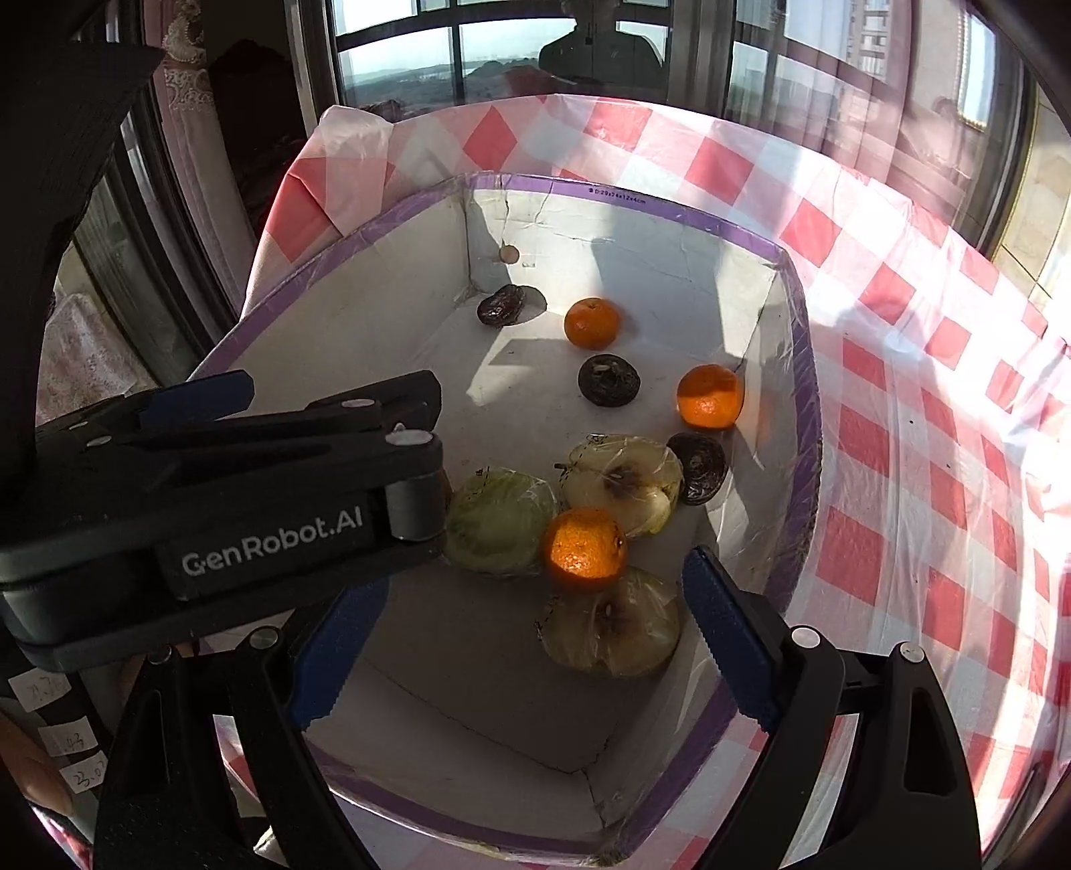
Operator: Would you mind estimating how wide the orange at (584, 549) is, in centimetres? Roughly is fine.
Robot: ~4 centimetres.
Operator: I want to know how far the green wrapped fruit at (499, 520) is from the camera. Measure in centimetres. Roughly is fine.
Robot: ~20 centimetres.
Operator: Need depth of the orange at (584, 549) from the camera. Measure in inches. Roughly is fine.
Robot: ~7 inches.
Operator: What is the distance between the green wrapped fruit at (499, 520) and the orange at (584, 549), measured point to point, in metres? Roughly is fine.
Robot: ~0.05 metres.
